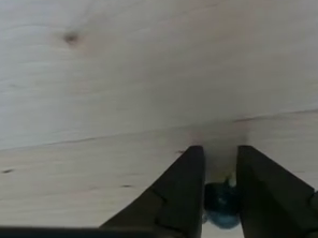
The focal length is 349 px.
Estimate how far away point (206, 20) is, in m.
0.093
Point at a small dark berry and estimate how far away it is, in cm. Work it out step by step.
Pixel: (219, 204)
Endpoints: (220, 183), (222, 228)
Span in pixels = sqrt((222 - 220)**2 + (228 - 183)**2) = 45 px
Physical span ~ 1.3 cm
Distance from the camera = focal length * physical span / span in pixels = 349 * 1.3 / 45 = 10.1 cm
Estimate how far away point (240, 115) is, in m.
0.101
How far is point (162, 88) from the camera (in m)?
0.100
